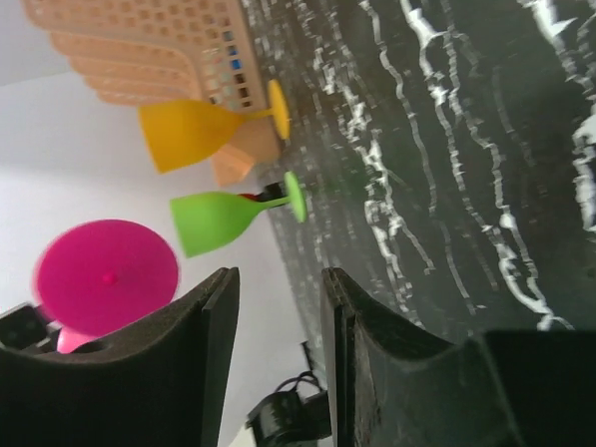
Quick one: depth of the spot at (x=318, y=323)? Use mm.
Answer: 666 mm
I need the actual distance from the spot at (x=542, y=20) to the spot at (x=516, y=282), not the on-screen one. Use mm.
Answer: 106 mm
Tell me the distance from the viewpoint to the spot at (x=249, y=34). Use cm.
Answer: 54.9 cm
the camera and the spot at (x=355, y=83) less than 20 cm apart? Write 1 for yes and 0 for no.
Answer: 0
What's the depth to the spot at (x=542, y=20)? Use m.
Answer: 0.129 m
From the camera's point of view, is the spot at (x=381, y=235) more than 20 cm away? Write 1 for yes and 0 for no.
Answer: 1
